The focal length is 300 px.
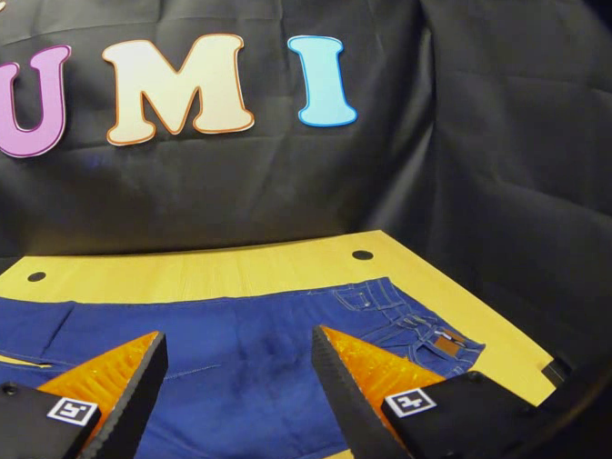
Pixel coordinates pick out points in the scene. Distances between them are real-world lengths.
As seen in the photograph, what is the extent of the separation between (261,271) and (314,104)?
0.525 meters

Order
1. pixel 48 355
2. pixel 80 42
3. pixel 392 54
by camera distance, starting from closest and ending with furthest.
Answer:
pixel 48 355, pixel 80 42, pixel 392 54

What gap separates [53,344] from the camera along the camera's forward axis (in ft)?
1.019

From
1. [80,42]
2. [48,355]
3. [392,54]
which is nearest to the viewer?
[48,355]

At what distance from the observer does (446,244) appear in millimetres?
1009

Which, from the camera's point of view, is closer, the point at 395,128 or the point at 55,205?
the point at 55,205

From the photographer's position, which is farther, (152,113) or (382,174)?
(382,174)

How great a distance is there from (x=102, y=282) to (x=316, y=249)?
55.7cm

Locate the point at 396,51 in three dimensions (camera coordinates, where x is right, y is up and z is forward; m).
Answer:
(0.351, 0.651, 0.779)

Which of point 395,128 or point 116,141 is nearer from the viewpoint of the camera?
point 116,141

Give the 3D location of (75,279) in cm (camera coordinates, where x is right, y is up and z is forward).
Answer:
(-55.4, -15.7, 54.6)

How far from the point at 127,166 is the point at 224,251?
367 mm

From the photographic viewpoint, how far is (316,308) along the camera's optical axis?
49.8cm

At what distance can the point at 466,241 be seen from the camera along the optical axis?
0.932 metres

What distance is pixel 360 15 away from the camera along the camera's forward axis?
0.703 meters

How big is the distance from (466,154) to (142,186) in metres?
1.015

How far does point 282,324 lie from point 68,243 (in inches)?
26.03

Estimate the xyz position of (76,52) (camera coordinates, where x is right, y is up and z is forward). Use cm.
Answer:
(-55.6, 52.4, 43.8)

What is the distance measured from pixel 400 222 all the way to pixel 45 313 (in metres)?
1.077

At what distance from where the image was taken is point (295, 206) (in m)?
0.840

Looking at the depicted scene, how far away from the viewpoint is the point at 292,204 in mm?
835

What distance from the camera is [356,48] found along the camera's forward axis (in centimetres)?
74.3

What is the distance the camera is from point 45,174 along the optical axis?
0.529 m
